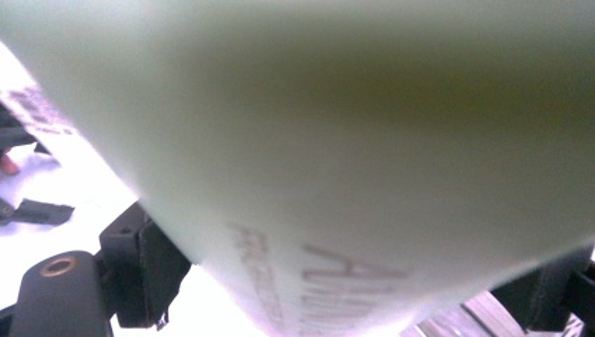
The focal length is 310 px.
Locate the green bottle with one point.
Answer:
(351, 141)

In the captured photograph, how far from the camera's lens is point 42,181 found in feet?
1.080

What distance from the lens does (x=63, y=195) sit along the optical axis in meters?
0.319

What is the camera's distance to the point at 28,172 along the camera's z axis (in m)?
0.336

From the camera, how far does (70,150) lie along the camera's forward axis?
13.15 inches

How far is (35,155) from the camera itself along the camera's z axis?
13.86 inches

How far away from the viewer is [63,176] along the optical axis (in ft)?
1.095

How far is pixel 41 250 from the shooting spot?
28.3cm

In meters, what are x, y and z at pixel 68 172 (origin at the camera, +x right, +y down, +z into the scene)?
(-0.255, 0.004, 0.337)

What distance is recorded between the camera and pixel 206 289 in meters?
0.265

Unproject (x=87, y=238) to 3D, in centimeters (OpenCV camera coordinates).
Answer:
(-20.2, 6.7, 29.2)
